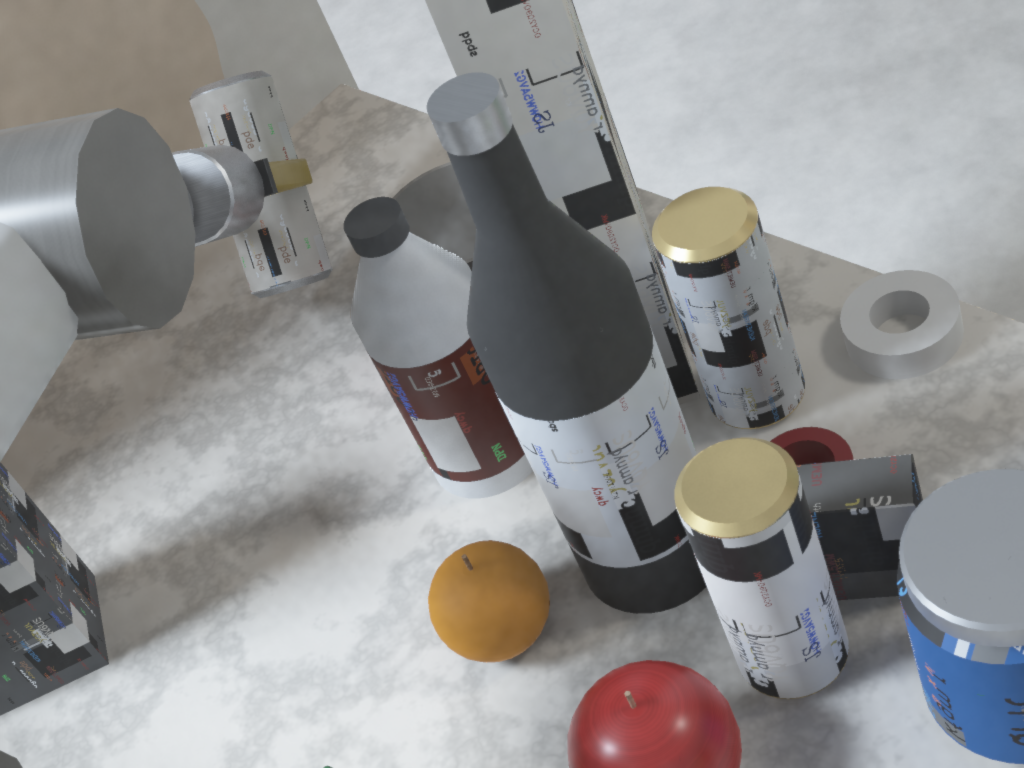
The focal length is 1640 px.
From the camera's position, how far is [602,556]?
792 mm

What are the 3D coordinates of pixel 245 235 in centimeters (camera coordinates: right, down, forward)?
(-16.4, -9.2, 101.1)

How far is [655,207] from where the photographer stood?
102.7 centimetres

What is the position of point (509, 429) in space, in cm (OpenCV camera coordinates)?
(-0.1, 2.4, 88.3)

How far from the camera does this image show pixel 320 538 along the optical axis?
92.6 centimetres

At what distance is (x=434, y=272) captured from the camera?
2.686 feet

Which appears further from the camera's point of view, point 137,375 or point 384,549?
point 137,375

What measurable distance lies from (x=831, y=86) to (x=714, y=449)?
141.5 cm

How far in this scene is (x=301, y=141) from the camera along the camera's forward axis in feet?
3.94

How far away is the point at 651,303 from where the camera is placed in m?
0.85

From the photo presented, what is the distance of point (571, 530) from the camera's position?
0.79 metres

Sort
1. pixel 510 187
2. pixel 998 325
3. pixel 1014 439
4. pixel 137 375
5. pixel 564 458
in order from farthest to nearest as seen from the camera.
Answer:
1. pixel 137 375
2. pixel 998 325
3. pixel 1014 439
4. pixel 564 458
5. pixel 510 187

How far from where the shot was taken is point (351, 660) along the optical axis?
2.821 ft

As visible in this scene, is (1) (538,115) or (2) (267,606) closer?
(1) (538,115)

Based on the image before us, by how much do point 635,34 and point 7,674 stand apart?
5.064 ft

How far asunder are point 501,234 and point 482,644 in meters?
0.23

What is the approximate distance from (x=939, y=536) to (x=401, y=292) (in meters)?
0.29
